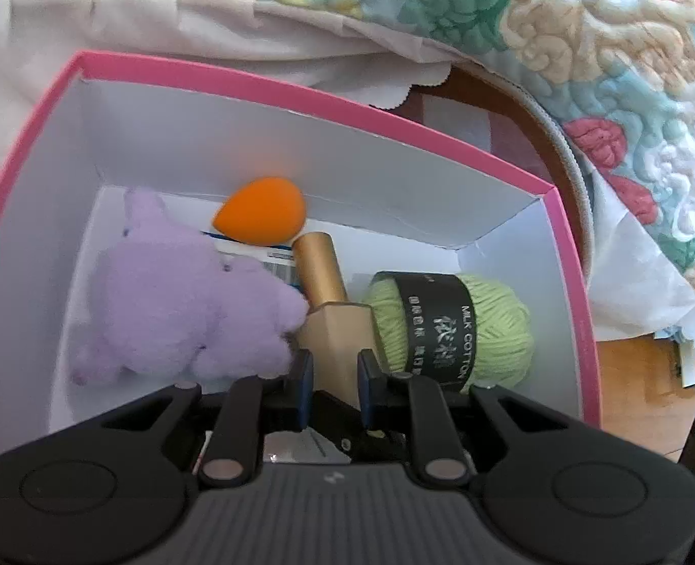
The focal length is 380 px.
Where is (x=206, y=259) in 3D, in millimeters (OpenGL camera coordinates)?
(-66, 11, -169)

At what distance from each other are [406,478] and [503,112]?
0.794 feet

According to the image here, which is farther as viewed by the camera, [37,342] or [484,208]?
[484,208]

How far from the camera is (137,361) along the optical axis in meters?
0.148

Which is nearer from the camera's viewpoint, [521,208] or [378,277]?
[378,277]

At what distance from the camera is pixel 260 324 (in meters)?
0.166

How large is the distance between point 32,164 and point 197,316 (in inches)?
3.78

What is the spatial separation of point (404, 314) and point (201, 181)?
0.136m

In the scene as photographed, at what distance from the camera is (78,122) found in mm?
132

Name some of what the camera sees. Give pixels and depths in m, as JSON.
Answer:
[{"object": "purple plush toy", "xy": [176, 308], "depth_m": 0.151}, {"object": "beige sheet", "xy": [72, 45], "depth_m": 0.138}, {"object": "green yarn ball", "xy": [501, 329], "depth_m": 0.194}, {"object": "orange sponge egg", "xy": [260, 214], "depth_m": 0.194}, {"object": "pink box", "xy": [277, 93], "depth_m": 0.151}, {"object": "beige foundation bottle", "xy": [333, 329], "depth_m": 0.171}]

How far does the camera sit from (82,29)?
0.438ft

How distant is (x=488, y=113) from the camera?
0.236m

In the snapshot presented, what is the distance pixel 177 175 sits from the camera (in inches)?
7.69

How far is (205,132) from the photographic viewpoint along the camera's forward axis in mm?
167

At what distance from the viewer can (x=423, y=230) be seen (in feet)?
0.875

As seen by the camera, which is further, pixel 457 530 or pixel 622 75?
pixel 622 75

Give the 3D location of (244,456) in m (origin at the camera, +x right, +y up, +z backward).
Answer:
(-0.019, -0.033, -0.065)
